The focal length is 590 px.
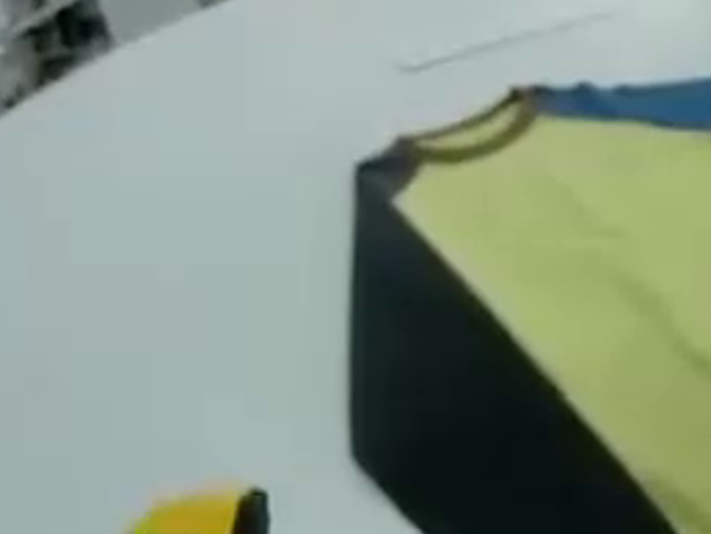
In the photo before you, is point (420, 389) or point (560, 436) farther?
point (420, 389)

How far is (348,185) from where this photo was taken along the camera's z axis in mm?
500

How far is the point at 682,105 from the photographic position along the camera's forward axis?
454 millimetres

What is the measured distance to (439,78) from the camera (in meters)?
0.60

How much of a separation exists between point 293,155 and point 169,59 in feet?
1.61

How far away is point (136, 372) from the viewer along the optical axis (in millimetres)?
418

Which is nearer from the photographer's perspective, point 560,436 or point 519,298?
point 560,436

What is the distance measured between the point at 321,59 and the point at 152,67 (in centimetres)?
35.9

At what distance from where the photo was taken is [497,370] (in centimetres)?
30.7

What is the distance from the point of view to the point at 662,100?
46.7cm

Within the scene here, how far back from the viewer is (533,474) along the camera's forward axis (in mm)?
260

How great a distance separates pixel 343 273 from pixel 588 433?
216 millimetres

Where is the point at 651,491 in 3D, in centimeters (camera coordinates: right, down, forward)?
(13.0, 10.8, 23.3)

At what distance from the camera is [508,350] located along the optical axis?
0.31 m

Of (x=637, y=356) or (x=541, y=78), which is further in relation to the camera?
(x=541, y=78)

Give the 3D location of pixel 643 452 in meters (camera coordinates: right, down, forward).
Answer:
(0.134, 0.093, 0.250)

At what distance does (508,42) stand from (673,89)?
216mm
